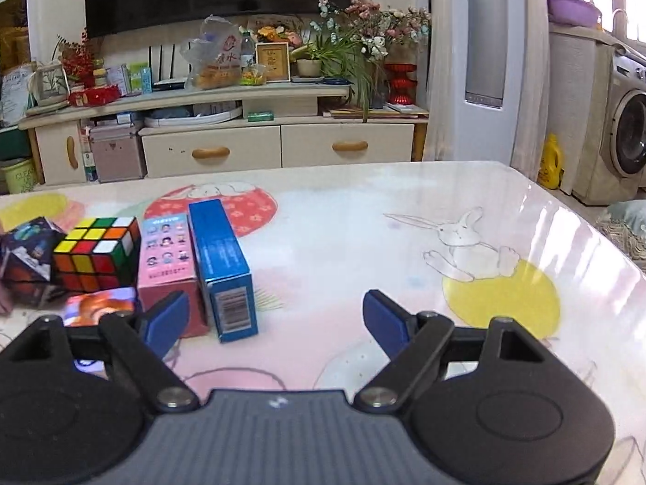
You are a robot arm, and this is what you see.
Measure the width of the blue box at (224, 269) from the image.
1.1in
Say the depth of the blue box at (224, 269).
7.2in
